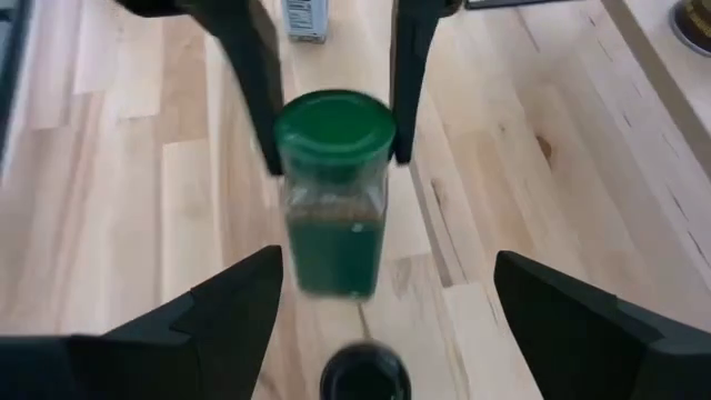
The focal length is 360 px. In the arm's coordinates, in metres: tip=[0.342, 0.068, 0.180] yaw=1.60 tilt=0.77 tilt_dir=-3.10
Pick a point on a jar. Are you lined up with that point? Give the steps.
Jar: pixel (333, 210)
Spot straight below the gripper: (374, 323)
Error right in the picture ≈ -0.019 m
Error up in the picture ≈ 0.022 m
Picture right, in the arm's axes = (cos(yaw), sin(yaw)) = (cos(1.60), sin(1.60)) = (-0.029, 1.000)
Picture up, in the arm's axes = (-sin(yaw), cos(yaw)) = (-1.000, -0.029)
Move = error right × picture right + error up × picture up = -0.019 × (-0.029, 1.000) + 0.022 × (-1.000, -0.029) = (-0.021, -0.020) m
Goal = tip + move = (0.342, 0.068) + (-0.021, -0.020) = (0.321, 0.048) m
Distance to move = √((-0.021)² + (-0.020)²) = 0.029 m
Lined up (within 0.02 m)? 0.029 ≥ 0.02, so no
